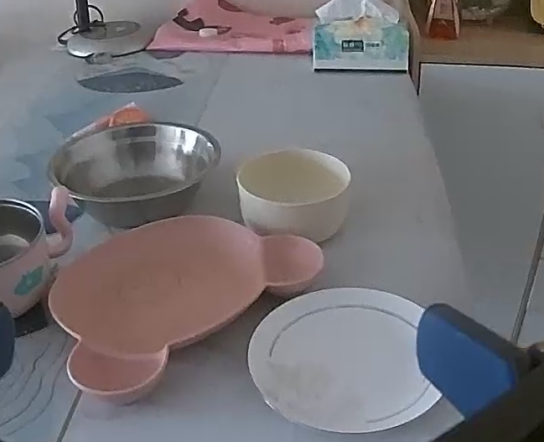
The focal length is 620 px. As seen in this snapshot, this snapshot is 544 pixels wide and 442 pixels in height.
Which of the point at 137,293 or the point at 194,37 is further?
the point at 194,37

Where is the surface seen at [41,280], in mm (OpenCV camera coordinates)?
(-196, 54, 510)

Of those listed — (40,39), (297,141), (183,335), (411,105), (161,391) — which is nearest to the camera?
(161,391)

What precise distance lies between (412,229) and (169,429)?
0.331 metres

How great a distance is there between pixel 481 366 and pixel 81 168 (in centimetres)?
64.1

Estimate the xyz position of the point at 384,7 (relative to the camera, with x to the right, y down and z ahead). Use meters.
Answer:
(0.196, -0.359, 1.011)

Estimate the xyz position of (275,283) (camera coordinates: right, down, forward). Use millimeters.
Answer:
(3, 52, 513)

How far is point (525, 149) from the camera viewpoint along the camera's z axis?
3.598 feet

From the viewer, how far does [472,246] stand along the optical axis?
122.9cm

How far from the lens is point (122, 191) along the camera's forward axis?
694mm

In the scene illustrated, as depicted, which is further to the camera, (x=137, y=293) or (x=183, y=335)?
(x=137, y=293)

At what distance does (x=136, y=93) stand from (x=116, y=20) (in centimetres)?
37.5

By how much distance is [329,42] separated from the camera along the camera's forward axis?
100.1cm

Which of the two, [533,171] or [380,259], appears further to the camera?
[533,171]

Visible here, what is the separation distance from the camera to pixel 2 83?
1057 millimetres

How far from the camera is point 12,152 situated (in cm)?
80.5

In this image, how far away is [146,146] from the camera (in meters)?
0.713

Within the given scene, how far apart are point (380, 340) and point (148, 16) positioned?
3.650 ft

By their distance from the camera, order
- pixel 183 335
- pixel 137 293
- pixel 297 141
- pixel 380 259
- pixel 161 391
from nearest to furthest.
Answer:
1. pixel 161 391
2. pixel 183 335
3. pixel 137 293
4. pixel 380 259
5. pixel 297 141

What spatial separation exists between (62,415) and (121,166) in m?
0.352

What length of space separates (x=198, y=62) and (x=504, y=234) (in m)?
0.690

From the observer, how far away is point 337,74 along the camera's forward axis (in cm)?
102.0

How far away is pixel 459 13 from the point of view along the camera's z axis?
108.5cm
